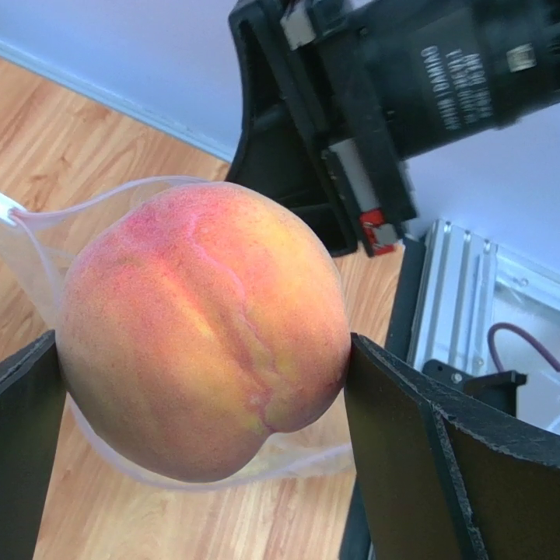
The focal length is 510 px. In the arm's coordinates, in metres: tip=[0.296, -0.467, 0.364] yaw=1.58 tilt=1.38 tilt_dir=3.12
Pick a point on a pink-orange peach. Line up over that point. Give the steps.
Pink-orange peach: at (204, 339)
Going straight down, the gripper lands at: (207, 349)
Error right in the picture ≈ -0.008 m
Error up in the picture ≈ -0.012 m
Picture right, in the arm's axes = (cos(yaw), sin(yaw)) = (cos(1.58), sin(1.58)) = (-0.009, 1.000)
Picture up, in the arm's axes = (-sin(yaw), cos(yaw)) = (-1.000, -0.009)
Move = error right * picture right + error up * picture up = -0.008 * (-0.009, 1.000) + (-0.012) * (-1.000, -0.009) = (0.012, -0.008) m
New position = tip + move = (0.296, -0.467) + (0.012, -0.008) = (0.308, -0.475) m
Length of the move = sqrt(0.012^2 + (-0.008)^2) = 0.014 m
Lined up already (within 0.02 m)? 0.014 < 0.02, so yes
